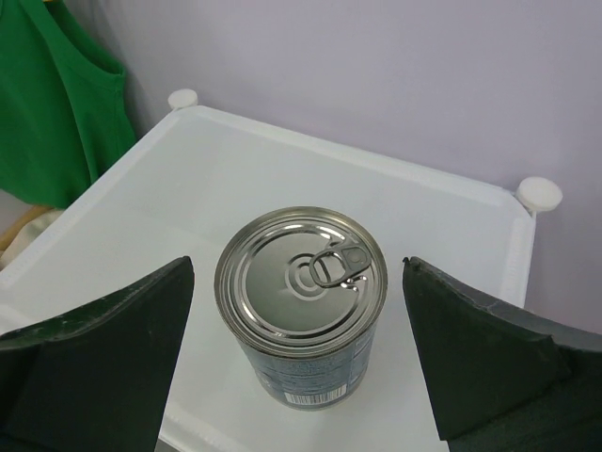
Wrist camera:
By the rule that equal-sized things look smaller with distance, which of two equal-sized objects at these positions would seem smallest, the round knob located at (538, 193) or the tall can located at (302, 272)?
the round knob
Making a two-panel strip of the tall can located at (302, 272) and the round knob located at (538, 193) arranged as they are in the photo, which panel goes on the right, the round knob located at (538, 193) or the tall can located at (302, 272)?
the round knob
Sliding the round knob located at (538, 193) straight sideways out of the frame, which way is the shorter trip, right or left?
right
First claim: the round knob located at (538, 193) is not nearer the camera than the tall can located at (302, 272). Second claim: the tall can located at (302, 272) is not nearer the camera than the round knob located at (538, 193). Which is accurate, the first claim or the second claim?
the first claim
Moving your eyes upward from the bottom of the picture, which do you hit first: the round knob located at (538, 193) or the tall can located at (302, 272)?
the tall can
